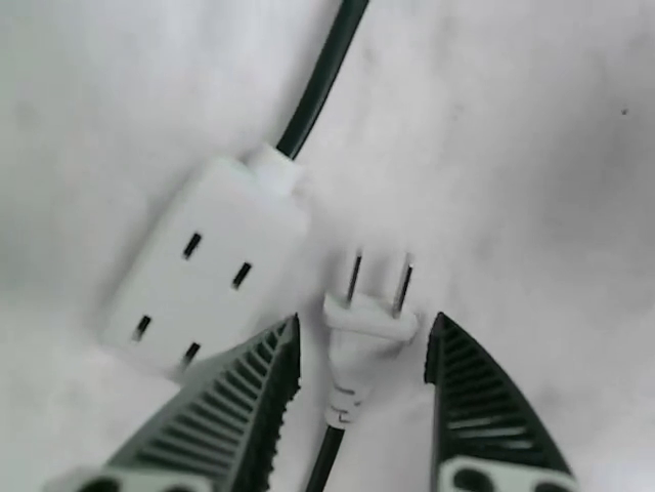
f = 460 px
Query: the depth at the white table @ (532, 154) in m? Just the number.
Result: 0.112
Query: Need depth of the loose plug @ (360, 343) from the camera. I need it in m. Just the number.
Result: 0.126
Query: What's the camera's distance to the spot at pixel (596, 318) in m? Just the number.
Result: 0.131
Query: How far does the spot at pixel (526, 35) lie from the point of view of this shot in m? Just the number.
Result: 0.104
